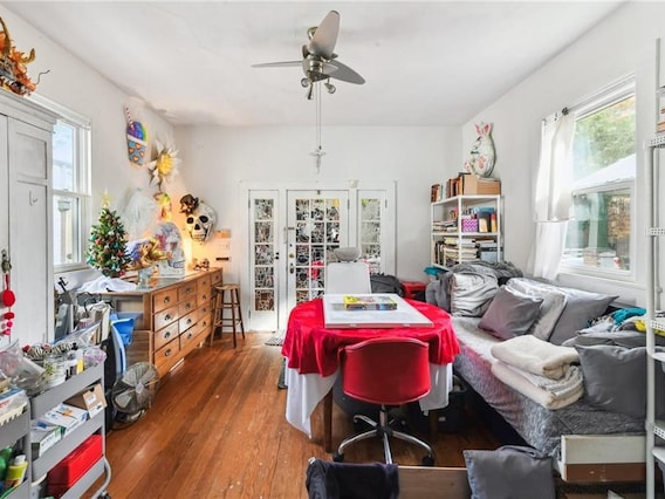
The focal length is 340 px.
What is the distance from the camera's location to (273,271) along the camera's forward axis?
4.59 meters

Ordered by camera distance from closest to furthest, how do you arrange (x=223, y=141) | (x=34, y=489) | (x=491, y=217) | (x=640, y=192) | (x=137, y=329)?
1. (x=34, y=489)
2. (x=640, y=192)
3. (x=137, y=329)
4. (x=491, y=217)
5. (x=223, y=141)

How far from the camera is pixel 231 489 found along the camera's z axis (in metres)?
1.76

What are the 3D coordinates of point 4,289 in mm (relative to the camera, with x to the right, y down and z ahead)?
(-1370, 168, 1354)

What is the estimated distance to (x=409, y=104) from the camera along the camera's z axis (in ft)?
12.5

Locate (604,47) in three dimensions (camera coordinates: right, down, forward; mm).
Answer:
(1820, -1355, 2378)

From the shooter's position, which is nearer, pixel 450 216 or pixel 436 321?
pixel 436 321

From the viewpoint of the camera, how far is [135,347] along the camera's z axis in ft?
8.62

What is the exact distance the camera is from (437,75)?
312cm

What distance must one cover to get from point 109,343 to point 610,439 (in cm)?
291

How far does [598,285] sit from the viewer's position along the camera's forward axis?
2501 mm

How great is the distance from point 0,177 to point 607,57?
11.5 feet

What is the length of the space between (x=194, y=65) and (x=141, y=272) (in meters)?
1.84

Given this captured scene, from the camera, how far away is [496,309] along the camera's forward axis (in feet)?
9.03

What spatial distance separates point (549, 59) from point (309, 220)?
2.93 meters

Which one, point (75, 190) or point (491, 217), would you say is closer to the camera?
point (75, 190)

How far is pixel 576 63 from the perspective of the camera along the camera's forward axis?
263cm

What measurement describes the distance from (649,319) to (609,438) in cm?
57

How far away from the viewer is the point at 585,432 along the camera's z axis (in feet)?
5.29

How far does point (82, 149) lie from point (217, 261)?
209 centimetres

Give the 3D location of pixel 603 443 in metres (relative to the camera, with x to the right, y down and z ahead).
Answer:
(1.22, 0.87, 1.60)

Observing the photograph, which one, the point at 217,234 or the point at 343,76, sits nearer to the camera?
the point at 343,76

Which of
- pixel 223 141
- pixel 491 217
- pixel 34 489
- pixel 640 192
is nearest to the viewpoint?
pixel 34 489
